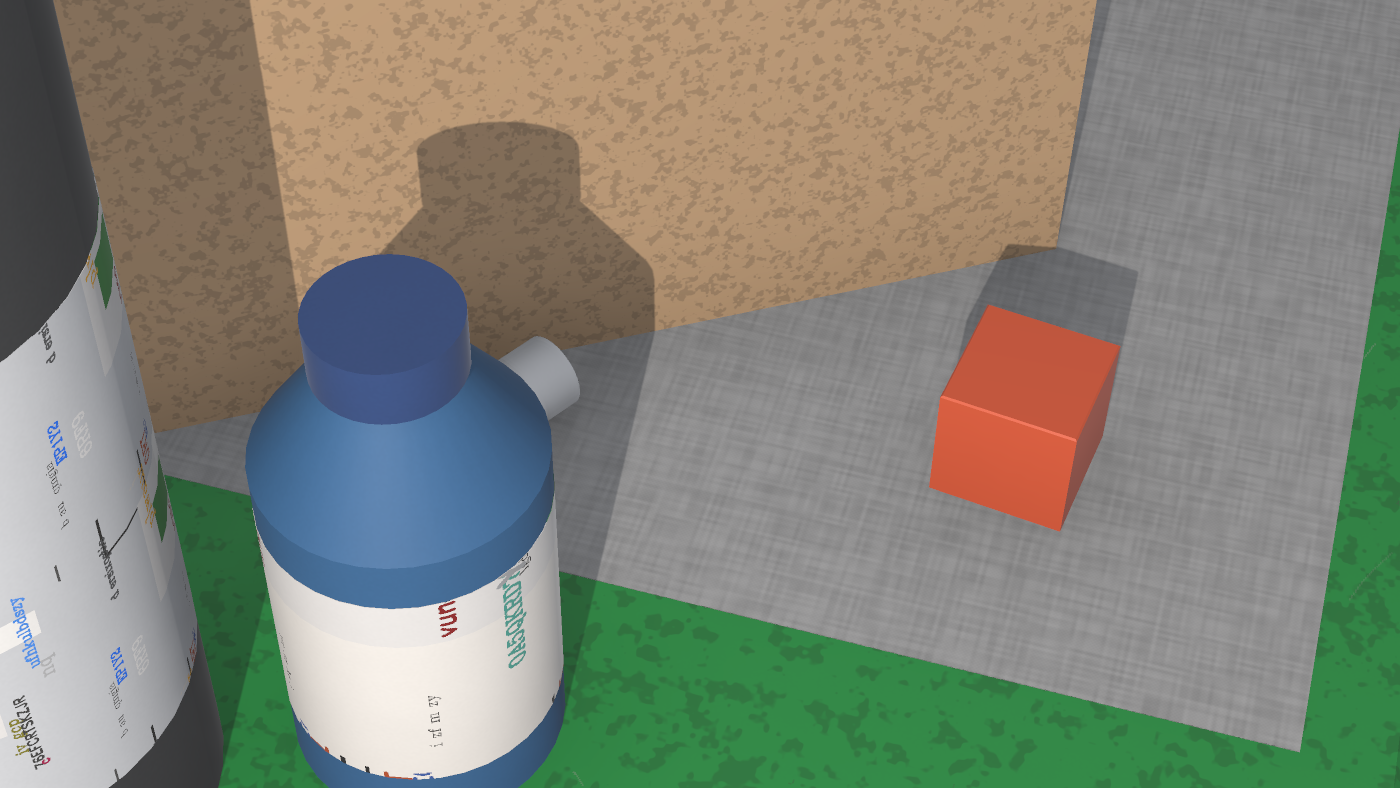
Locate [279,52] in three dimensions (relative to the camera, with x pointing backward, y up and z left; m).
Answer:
(-0.507, 0.070, 0.087)

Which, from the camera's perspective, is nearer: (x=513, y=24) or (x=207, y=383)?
(x=513, y=24)

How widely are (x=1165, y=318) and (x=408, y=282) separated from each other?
0.23m

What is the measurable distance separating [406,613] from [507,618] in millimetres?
23

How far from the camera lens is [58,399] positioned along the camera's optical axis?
1.304 ft

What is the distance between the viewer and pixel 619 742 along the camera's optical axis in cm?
52.0

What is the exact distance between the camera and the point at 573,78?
1.755 ft

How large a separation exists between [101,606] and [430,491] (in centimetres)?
6.1

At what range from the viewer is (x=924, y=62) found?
1.843 ft

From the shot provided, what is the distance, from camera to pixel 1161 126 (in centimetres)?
65.4

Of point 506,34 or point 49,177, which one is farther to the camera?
point 506,34

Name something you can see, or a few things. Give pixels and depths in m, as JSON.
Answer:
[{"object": "block", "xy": [1023, 416], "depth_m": 0.541}]

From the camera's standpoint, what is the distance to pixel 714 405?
58.5 centimetres

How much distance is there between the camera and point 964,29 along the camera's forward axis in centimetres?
55.8

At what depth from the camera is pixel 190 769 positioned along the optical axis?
0.49 m

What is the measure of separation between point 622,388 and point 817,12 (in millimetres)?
105

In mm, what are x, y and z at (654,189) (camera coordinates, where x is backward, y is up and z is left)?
(-566, 47, 10)
